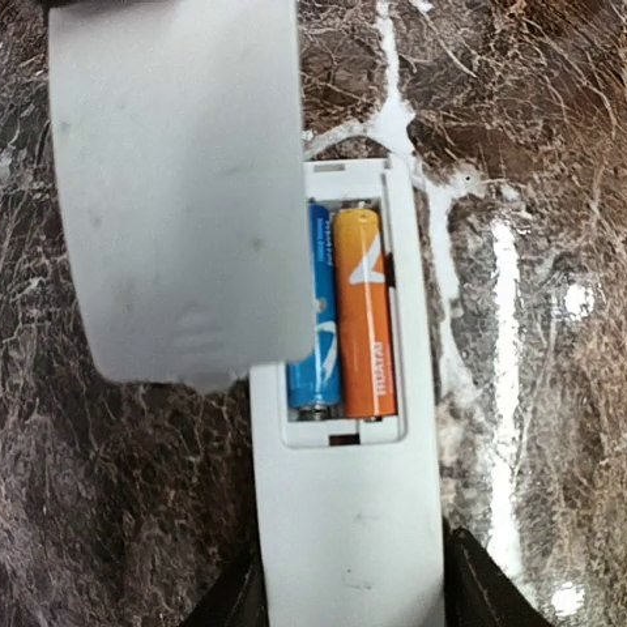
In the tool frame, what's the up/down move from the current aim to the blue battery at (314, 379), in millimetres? Up 42 millimetres
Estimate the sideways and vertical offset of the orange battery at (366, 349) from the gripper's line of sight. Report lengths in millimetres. Right 0 millimetres / up 47 millimetres
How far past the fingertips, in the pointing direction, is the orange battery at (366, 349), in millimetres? About 12 millimetres
